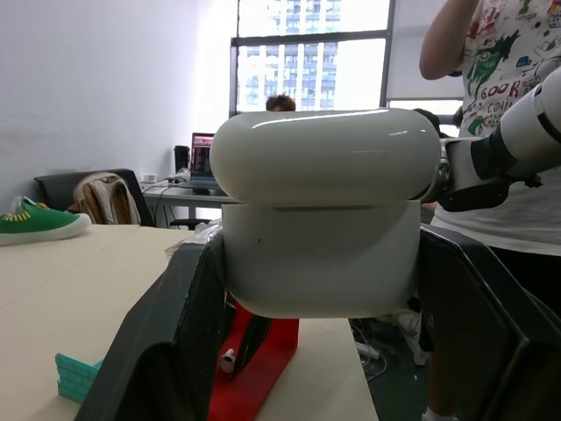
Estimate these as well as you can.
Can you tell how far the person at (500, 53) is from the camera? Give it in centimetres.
Close to 72.5 cm.
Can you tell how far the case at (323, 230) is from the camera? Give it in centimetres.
Close to 8.6 cm.
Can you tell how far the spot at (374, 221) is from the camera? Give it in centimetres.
Close to 8.5 cm.
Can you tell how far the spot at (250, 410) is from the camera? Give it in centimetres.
Close to 25.9 cm.
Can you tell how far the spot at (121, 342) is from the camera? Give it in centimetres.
Close to 6.1 cm.
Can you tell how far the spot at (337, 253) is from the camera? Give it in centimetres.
Close to 8.6 cm.
